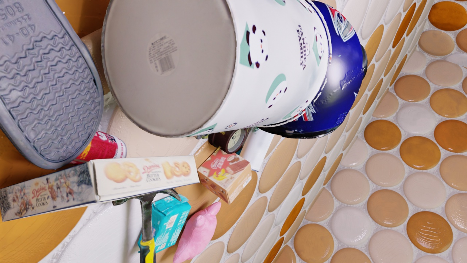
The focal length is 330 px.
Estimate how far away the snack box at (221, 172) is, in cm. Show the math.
Edges: (240, 156), (210, 191)
Physical size ≈ 11.3 cm
Size in pixels = sqrt((240 - 210)^2 + (191 - 156)^2) = 46 px
Distance = focal length * physical size / size in pixels = 330 * 11.3 / 46 = 81.1 cm
